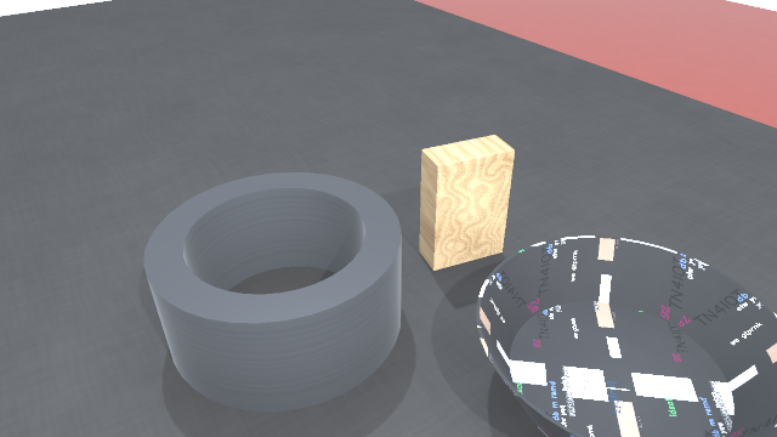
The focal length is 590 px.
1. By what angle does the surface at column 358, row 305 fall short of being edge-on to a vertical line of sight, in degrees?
0 degrees
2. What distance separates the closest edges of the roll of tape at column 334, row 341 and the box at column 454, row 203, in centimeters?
2.4 centimetres
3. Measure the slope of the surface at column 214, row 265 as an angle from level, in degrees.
90 degrees
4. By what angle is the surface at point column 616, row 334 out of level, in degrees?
0 degrees
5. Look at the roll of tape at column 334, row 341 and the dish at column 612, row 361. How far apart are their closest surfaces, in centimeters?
3.4 centimetres
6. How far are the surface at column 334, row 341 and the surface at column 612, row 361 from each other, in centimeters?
11.4 centimetres
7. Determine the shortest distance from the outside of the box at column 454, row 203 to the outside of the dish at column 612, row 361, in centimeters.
3.7 centimetres
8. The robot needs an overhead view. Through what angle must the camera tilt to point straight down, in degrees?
56 degrees
